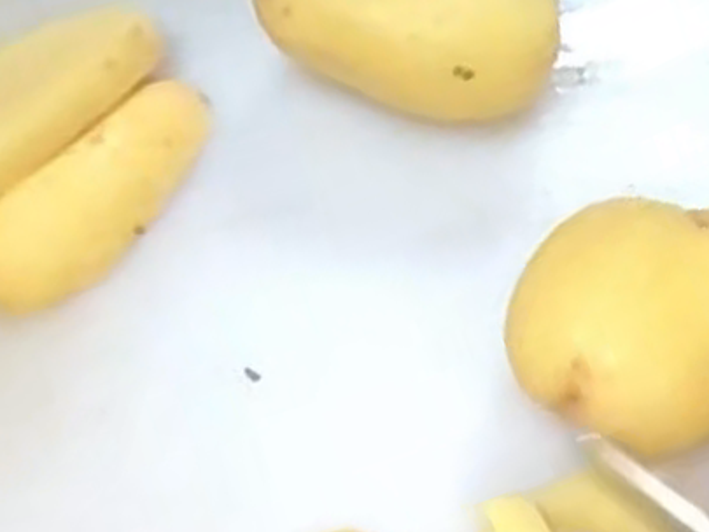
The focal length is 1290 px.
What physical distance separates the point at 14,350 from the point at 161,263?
2.73 inches

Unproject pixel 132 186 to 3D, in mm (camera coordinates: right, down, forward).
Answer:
(-94, -33, 575)

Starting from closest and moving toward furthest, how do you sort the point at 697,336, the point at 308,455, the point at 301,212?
the point at 697,336 < the point at 308,455 < the point at 301,212

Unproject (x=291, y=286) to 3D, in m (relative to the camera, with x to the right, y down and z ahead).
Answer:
(-0.026, 0.009, 0.552)

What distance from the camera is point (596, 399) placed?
45.9 centimetres

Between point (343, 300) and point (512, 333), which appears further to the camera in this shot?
point (343, 300)

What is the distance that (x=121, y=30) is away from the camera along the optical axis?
0.580 metres

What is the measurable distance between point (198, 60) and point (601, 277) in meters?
0.237

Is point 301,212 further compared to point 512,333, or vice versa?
point 301,212

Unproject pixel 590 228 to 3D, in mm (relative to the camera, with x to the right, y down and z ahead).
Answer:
(91, -15, 497)

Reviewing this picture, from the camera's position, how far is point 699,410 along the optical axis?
1.536ft

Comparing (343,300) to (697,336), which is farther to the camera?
(343,300)

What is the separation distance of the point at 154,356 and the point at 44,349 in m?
0.046

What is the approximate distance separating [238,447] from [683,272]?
188mm

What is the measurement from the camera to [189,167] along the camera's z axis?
0.585 m

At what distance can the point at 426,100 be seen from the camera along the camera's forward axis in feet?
1.806

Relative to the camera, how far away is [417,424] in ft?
1.706

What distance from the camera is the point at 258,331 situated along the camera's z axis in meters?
0.543

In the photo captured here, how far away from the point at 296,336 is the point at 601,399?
0.140 metres

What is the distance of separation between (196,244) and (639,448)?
0.698 feet

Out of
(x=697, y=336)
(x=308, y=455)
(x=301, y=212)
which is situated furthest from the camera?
(x=301, y=212)

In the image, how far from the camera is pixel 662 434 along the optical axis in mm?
465

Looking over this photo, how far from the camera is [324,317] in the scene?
54.3 centimetres
